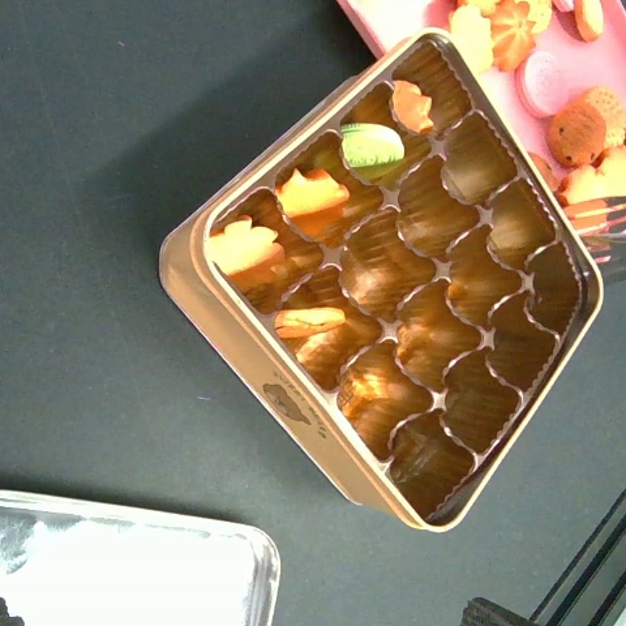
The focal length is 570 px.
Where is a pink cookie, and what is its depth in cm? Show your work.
Location: (540, 78)
Opposite edges: (528, 59), (555, 112)
Apparent size = sqrt((555 - 528)**2 + (112 - 59)**2) = 59 px
True size ~ 3.9 cm
Distance from the camera = focal length * true size / apparent size = 570 * 3.9 / 59 = 37.7 cm
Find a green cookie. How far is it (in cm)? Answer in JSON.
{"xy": [371, 140], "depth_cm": 26.2}
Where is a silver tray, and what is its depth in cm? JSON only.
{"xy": [82, 561], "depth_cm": 24.0}
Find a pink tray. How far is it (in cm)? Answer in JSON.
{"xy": [609, 61], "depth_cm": 41.2}
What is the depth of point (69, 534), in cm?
23.8
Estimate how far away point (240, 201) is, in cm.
23.1
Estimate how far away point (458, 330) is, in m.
0.28
